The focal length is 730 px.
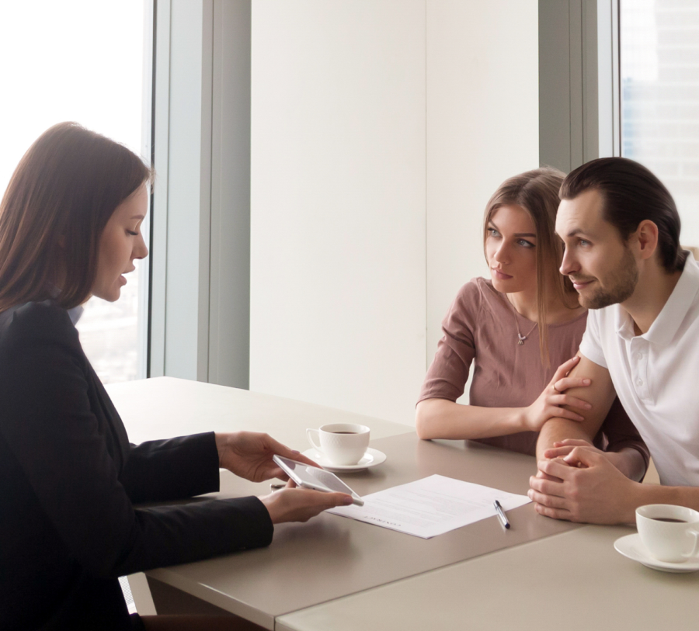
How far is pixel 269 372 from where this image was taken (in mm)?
3555

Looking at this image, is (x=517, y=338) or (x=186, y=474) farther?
(x=517, y=338)

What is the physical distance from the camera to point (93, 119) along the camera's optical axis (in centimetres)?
303

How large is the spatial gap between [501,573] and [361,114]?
272 centimetres

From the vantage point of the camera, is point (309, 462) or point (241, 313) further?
point (241, 313)

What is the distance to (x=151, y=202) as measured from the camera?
3.43m

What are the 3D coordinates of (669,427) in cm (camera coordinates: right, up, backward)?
(60, -21, -138)

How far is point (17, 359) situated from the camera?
2.98 ft

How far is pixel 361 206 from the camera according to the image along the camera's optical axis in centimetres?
334

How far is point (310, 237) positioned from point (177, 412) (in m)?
1.74

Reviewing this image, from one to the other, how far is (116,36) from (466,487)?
268cm

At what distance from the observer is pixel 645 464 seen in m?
1.45

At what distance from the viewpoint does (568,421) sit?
149 cm

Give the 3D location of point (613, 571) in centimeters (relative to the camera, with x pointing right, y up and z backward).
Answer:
(33, -32, -91)

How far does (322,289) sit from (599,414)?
204 centimetres

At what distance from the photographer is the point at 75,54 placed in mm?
2955

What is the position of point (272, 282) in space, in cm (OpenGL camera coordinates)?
(-37, 16, -352)

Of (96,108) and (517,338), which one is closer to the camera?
(517,338)

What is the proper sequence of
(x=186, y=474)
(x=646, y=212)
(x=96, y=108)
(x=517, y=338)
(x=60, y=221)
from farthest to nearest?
(x=96, y=108)
(x=517, y=338)
(x=646, y=212)
(x=186, y=474)
(x=60, y=221)

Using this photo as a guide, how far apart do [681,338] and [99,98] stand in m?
2.56

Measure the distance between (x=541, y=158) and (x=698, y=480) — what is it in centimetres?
172

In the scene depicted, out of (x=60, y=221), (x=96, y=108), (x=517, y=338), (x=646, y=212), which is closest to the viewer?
(x=60, y=221)

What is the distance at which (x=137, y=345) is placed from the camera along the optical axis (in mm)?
3412
